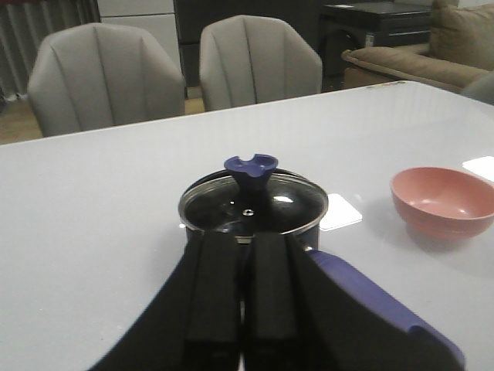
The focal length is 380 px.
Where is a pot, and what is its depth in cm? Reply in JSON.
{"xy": [251, 197], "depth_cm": 41.8}
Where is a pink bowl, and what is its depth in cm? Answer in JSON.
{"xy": [446, 204], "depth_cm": 54.8}
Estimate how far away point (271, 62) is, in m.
1.456
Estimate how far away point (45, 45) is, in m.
1.217
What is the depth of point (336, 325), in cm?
6.9
